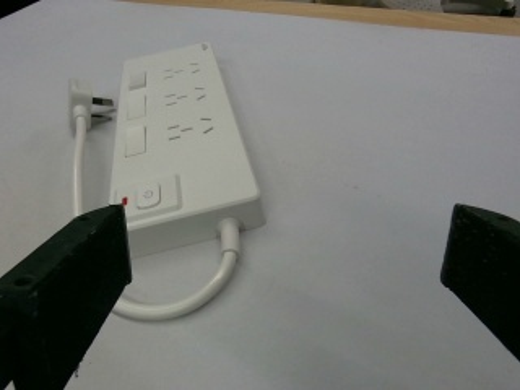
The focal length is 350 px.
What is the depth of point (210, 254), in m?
0.199
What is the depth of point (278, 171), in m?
0.238
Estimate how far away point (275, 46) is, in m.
0.367
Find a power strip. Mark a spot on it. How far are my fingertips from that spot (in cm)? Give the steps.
Where the fingertips would meet: pixel (280, 215), depth ≈ 11.2 cm
Power strip: pixel (182, 184), depth ≈ 20.6 cm
Ahead = object depth - fingertip depth = 20.6 - 11.2 = 9.4 cm
Right of the fingertips ≈ -5.0 cm
Down from the fingertips ≈ -1.2 cm
Straight-line distance = √(ahead² + right² + down²) = √(9.4² + (-5.0)² + (-1.2)²) = 10.7 cm
